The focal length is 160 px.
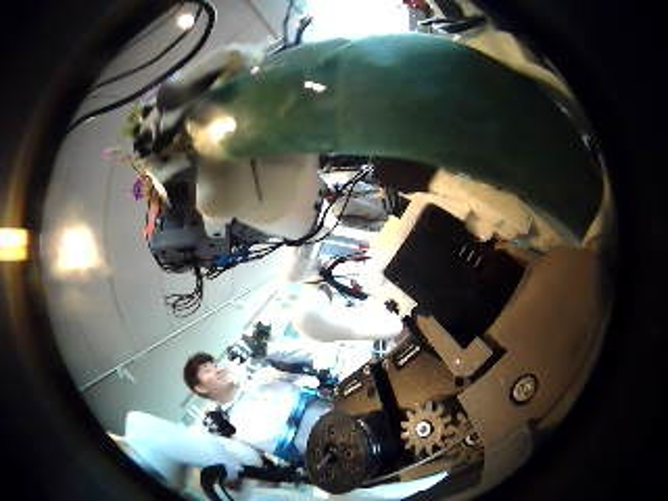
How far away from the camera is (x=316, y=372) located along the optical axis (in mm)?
564

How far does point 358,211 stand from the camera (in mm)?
1254

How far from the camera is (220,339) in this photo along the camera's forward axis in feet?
6.438

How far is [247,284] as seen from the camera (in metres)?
2.561

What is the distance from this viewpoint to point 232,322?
2.239 m
